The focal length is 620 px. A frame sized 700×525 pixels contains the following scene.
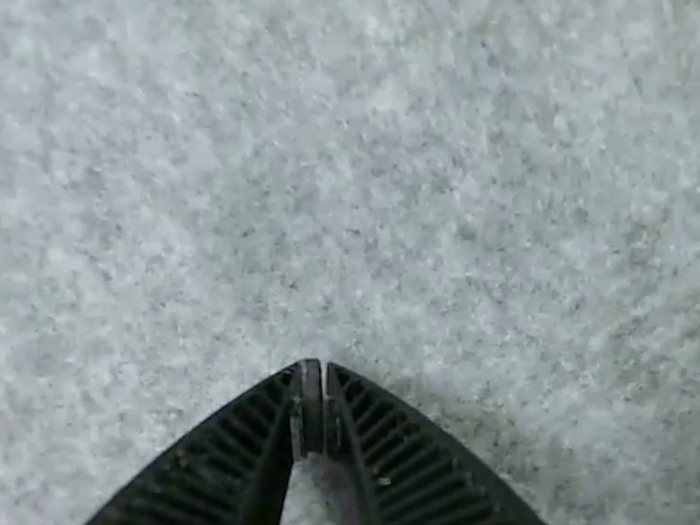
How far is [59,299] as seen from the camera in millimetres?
157

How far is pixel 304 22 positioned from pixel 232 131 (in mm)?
31

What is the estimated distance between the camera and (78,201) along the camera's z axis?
0.16 metres

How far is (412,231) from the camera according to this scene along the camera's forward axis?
0.470 ft

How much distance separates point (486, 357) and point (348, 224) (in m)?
0.04

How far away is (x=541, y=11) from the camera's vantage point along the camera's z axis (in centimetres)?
14.1

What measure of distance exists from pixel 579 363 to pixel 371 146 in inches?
2.66

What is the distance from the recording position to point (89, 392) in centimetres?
15.5

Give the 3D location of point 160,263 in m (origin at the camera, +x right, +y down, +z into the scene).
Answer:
(-0.047, 0.000, 0.153)

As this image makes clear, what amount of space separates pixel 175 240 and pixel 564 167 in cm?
9.3

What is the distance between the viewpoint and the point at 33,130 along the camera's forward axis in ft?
0.53

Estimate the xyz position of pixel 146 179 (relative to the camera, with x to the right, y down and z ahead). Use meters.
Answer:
(-0.051, -0.021, 0.155)

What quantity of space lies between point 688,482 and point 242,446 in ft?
0.32

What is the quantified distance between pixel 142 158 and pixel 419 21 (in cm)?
7.5

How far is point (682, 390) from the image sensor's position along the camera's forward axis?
0.439 ft

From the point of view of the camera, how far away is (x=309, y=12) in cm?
15.0

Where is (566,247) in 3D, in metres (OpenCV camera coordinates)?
(0.048, -0.003, 0.138)

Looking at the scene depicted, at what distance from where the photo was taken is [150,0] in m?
0.16
